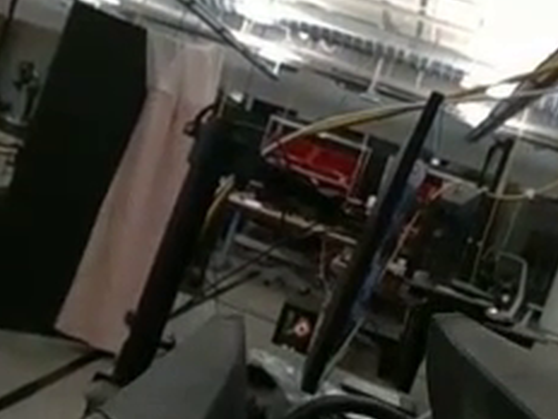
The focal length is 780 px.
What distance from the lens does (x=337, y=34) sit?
16.971 ft

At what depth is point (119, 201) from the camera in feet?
12.650

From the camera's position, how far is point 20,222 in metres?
3.529

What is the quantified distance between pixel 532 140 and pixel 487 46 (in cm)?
75.2

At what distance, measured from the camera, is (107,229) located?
386.0 centimetres

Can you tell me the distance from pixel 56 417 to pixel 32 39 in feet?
9.027

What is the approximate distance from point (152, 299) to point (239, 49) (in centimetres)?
447.7

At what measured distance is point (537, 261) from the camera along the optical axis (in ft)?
17.337

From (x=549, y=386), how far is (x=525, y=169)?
5.520m

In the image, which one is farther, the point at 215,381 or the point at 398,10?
the point at 398,10

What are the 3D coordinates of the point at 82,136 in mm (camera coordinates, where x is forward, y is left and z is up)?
(3555, 899, 336)

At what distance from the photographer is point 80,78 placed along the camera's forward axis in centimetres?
347.7

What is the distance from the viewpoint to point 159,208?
3.884 m

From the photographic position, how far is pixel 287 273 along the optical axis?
5.565 meters

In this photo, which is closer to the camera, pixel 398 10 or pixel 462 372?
pixel 462 372

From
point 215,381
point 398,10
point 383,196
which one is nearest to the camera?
point 215,381

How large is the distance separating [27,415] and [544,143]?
12.356ft

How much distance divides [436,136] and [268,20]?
4409mm

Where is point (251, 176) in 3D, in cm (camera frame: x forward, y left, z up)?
(109.5, 4.0, 4.6)

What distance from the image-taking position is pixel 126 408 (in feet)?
0.245

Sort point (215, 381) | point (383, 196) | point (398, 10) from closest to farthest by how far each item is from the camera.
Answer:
point (215, 381), point (383, 196), point (398, 10)

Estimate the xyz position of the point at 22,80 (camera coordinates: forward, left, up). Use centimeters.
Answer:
(489.1, 162.0, 81.3)

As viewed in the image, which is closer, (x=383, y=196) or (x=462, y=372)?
(x=462, y=372)
